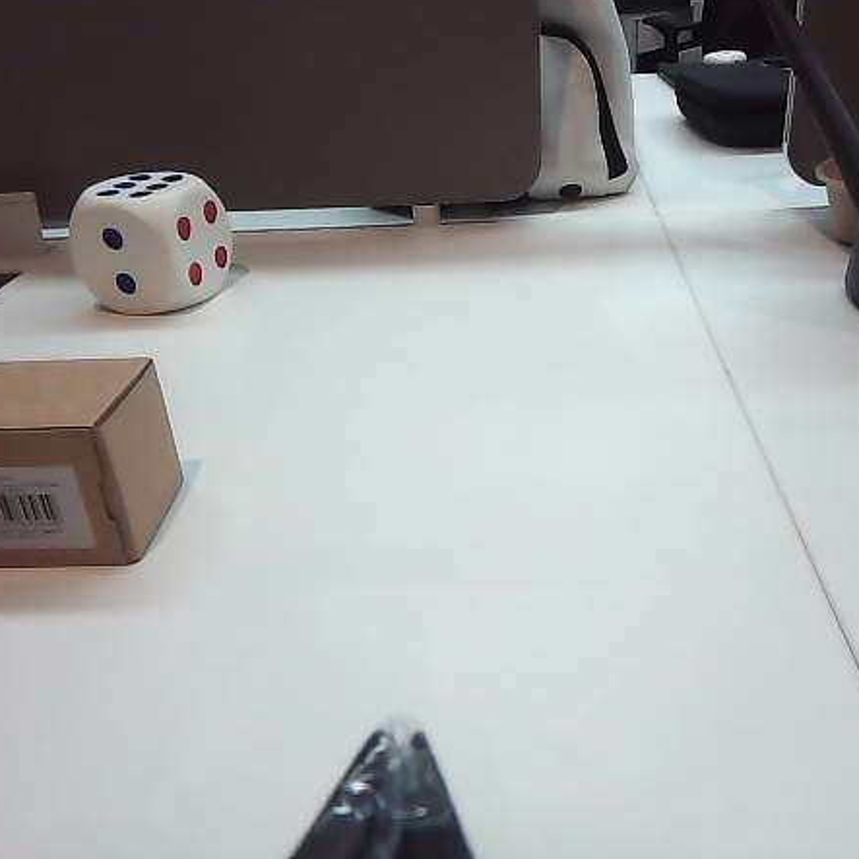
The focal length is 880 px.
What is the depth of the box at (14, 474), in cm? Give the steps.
Actual span ≈ 9.0 cm
Edges: (11, 361), (17, 566)
Span in the image = √((17 - 11)² + (566 - 361)²) = 205 px
Distance = focal length · actual span / span in the image = 880 · 9.0 / 205 = 38.6 cm
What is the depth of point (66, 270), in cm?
71.2
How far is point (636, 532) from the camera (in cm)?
37.7
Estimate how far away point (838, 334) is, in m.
0.538
